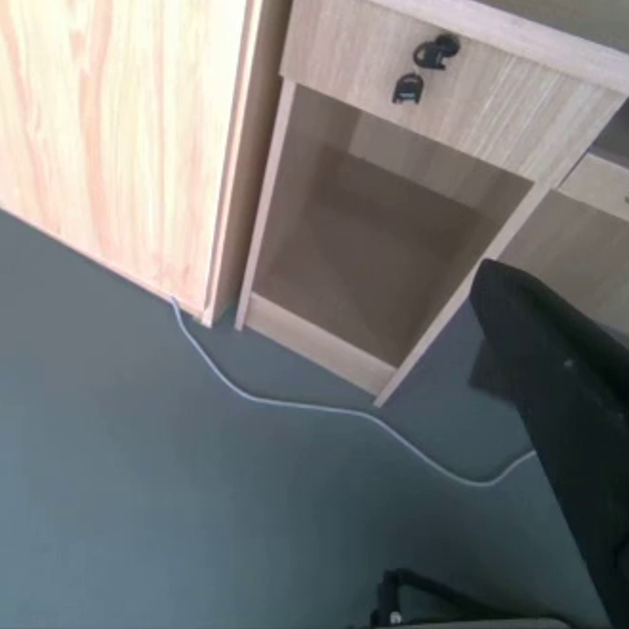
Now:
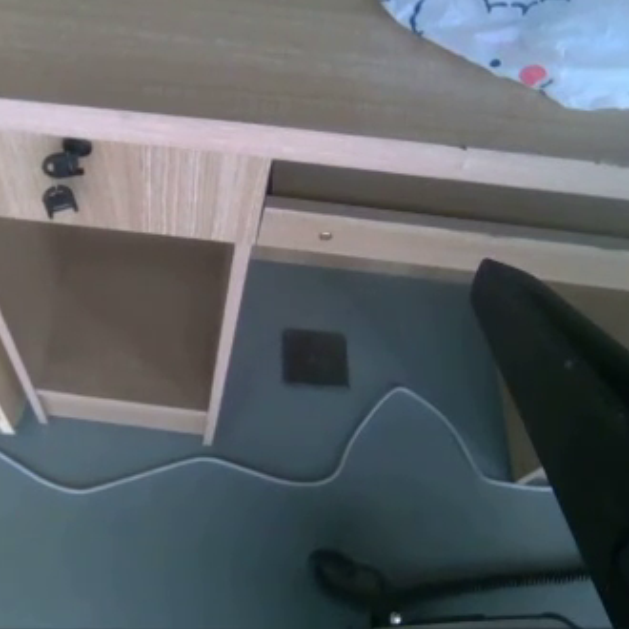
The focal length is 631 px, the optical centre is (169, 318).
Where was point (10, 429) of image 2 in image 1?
[209, 322]
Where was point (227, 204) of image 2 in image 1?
[553, 139]
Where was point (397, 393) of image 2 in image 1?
hidden
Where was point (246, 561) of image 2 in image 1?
[379, 518]
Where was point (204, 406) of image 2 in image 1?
[397, 363]
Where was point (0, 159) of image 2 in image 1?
[372, 40]
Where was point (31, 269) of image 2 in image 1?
[300, 180]
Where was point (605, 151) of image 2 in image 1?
out of view
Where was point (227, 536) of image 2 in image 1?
[369, 490]
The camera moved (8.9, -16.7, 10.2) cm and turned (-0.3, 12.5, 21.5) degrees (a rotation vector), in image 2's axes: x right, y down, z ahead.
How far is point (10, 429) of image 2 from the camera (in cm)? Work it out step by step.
Match in image 1: (209, 322)
Lens distortion: small
Corrected for the turn = (209, 322) rotated by (0.3, -12.5, -21.5) degrees = (72, 329)
Disparity in y = 329 - 429 = -100 px
Pixels from centre = 329 - 318 = 11 px
Depth = (focal length * move down - pixels from centre * move ahead) / disparity = (631 * (-16.7) - 11 * 10.2) / (-100) = (-10537.7 - 112.2) / (-100) = -10649.9 / (-100) = 106.5 cm
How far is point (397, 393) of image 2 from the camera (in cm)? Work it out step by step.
Match in image 1: hidden, so can't triangulate
Depth by eye: about 112.8 cm
